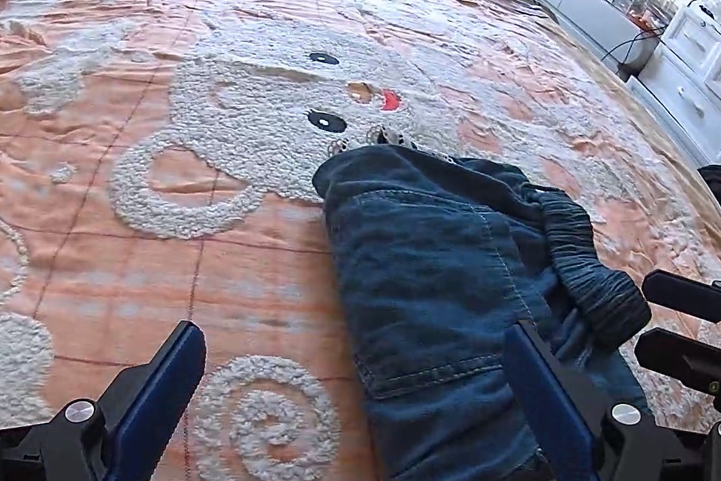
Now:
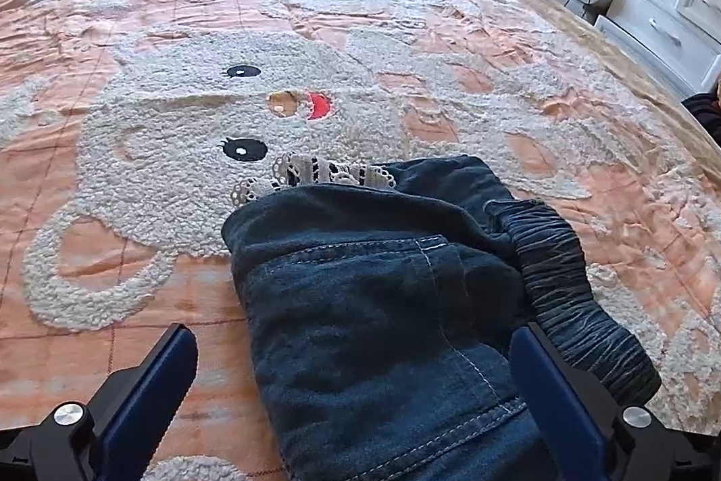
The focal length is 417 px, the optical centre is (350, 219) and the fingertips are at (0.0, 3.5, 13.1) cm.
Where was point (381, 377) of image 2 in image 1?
[448, 294]
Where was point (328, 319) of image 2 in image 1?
[409, 243]
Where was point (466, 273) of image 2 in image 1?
[511, 236]
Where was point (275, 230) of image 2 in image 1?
[366, 173]
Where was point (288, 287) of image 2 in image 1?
[377, 214]
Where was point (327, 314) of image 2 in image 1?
[408, 239]
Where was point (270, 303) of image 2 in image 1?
[361, 225]
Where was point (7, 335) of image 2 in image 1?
[87, 231]
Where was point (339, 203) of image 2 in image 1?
[418, 164]
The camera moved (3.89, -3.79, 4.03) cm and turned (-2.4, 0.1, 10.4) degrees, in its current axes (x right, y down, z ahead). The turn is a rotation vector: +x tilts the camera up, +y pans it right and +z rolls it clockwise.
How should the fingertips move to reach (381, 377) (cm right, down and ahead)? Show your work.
In image 1: (448, 294)
Lens distortion: small
Corrected for the turn = (448, 294) rotated by (2.4, -0.1, -10.4) degrees = (457, 257)
Parallax in y = 257 - 377 = -120 px
Pixels from centre = 257 - 219 = 38 px
Depth = (focal length · move down - pixels from centre · move ahead) / parallax = (417 · (-3.79) - 38 · 4.03) / (-120) = (-1580.43 - 153.14) / (-120) = -1733.57 / (-120) = 14.4 cm
Right of the camera ≈ 1.1 cm
Down from the camera ≈ 5.7 cm
From the fingertips = (right, down, depth) - fingertips = (1.1, 5.7, 14.4) - (0.0, 3.5, 13.1) = (1.1, 2.2, 1.3) cm
Would the fingertips close on that exact spot? no
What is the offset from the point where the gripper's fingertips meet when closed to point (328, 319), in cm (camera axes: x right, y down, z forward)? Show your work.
In image 1: (409, 243)
Lens distortion: small
Corrected for the turn = (409, 243) rotated by (2.4, -0.1, -10.4) degrees = (410, 215)
Parallax in y = 215 - 319 = -104 px
Pixels from centre = 215 - 219 = -4 px
Depth = (focal length · move down - pixels from centre · move ahead) / parallax = (417 · (-3.79) - (-4) · 4.03) / (-104) = (-1580.43 - (-16.12)) / (-104) = -1564.31 / (-104) = 15.0 cm
Right of the camera = (x - centre x) · depth / focal length = (328 - 350) · 15.0 / 417 = -0.8 cm
Down from the camera = (y - centre y) · depth / focal length = (319 - 219) · 15.0 / 417 = 3.6 cm
From the fingertips = (right, down, depth) - fingertips = (-0.8, 3.6, 15.0) - (0.0, 3.5, 13.1) = (-0.8, 0.1, 1.9) cm
Would the fingertips close on that exact spot? no
